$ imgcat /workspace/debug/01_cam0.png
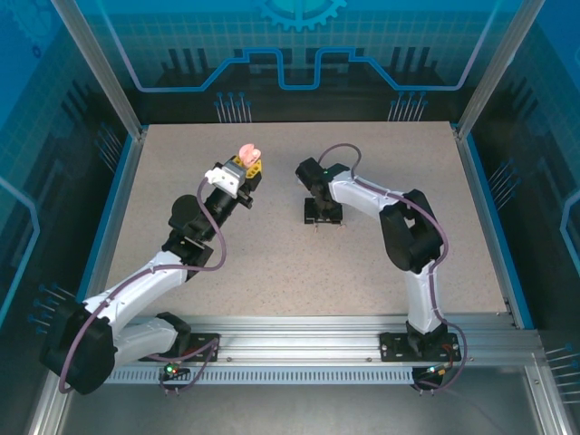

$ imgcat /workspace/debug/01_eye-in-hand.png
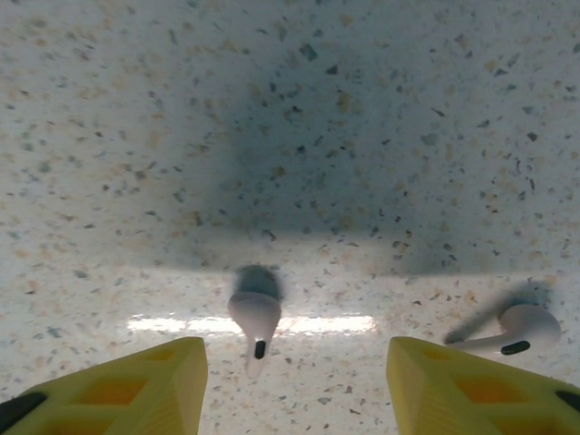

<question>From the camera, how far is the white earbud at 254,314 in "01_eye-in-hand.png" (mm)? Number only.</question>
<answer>105</answer>
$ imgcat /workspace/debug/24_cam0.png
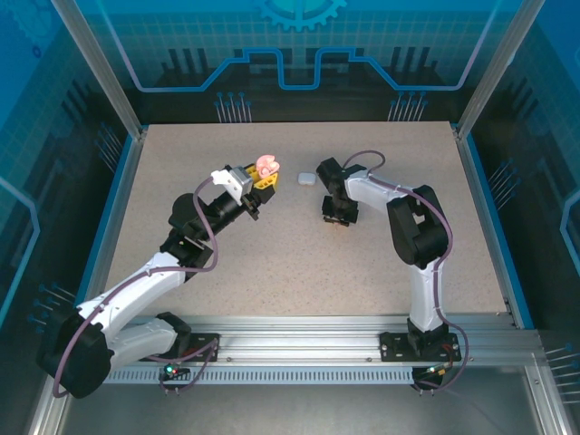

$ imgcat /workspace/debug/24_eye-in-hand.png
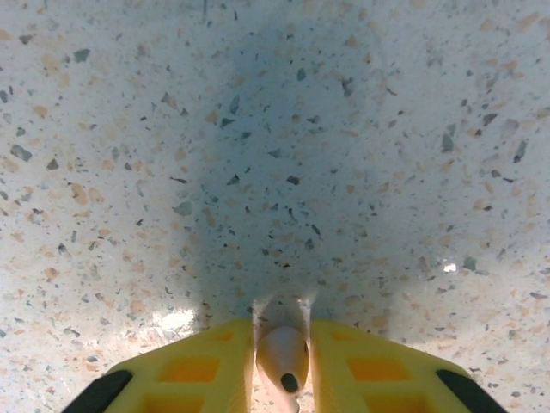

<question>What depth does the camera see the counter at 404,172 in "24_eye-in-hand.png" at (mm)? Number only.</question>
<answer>76</answer>
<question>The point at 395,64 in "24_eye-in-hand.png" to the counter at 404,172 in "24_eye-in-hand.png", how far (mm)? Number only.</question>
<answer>23</answer>
